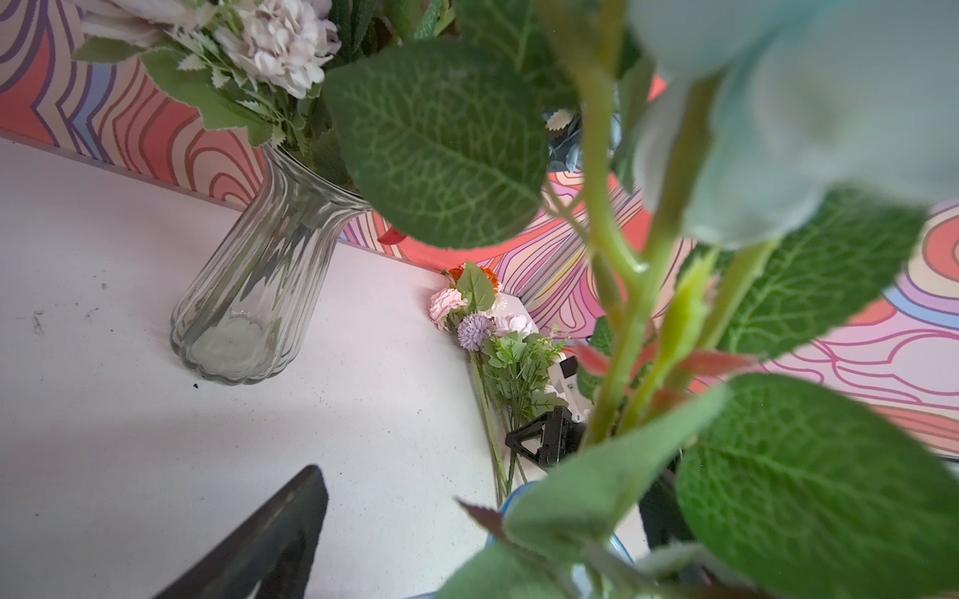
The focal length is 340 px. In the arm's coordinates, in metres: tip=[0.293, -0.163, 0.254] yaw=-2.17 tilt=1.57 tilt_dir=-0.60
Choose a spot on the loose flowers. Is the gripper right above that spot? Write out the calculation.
Loose flowers: at (482, 321)
Spot straight below the gripper: (481, 484)
Error right in the image ≈ 0.125 m
Error up in the image ≈ 0.402 m
Image right, in the arm's axes = (cos(yaw), sin(yaw)) = (cos(-2.17), sin(-2.17)) = (-0.564, -0.826)
Image up, in the arm's axes = (-sin(yaw), cos(yaw)) = (0.826, -0.564)
Move = error right * image right + error up * image up = 0.125 * (-0.564, -0.826) + 0.402 * (0.826, -0.564) = (0.262, -0.330) m
New position = tip + move = (0.293, -0.163) + (0.262, -0.330) = (0.555, -0.493) m
Distance to move = sqrt(0.262^2 + (-0.330)^2) = 0.421 m
Lined up (within 0.02 m)? 0.421 >= 0.02, so no
